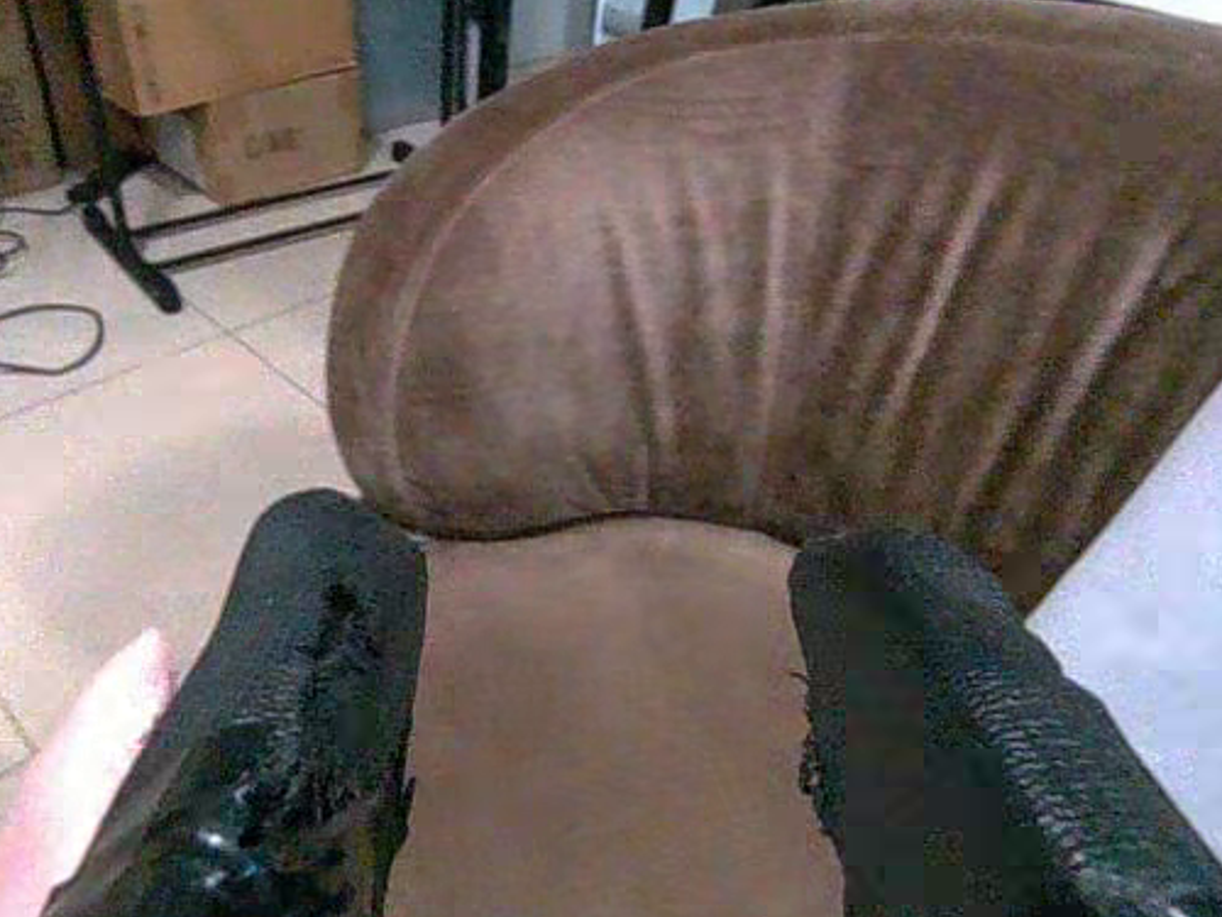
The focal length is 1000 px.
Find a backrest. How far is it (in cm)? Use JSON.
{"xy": [795, 272], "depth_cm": 66.2}
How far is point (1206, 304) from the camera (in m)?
0.557
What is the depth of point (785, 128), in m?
0.649
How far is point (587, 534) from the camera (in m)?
0.732
